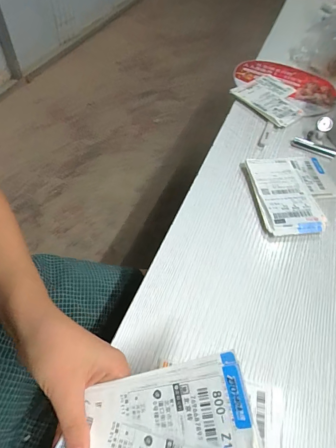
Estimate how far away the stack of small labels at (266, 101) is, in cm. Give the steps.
Edges: (245, 83), (298, 120)
Actual size ≈ 13.3 cm
Apparent size = sqrt((298 - 245)^2 + (120 - 83)^2) = 65 px
Focal length ≈ 290 px
Distance from the camera = focal length * actual size / apparent size = 290 * 13.3 / 65 = 59.3 cm
